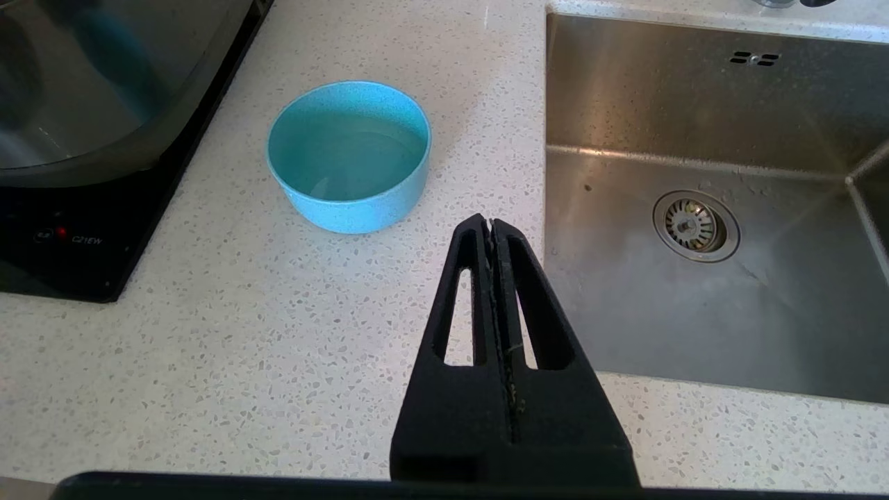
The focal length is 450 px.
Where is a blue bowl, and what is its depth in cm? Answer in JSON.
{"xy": [350, 136], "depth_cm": 35.0}
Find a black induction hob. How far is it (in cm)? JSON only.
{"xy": [75, 230], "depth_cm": 31.6}
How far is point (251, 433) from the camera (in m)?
0.25
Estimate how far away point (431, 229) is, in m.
0.32
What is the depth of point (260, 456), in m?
0.25
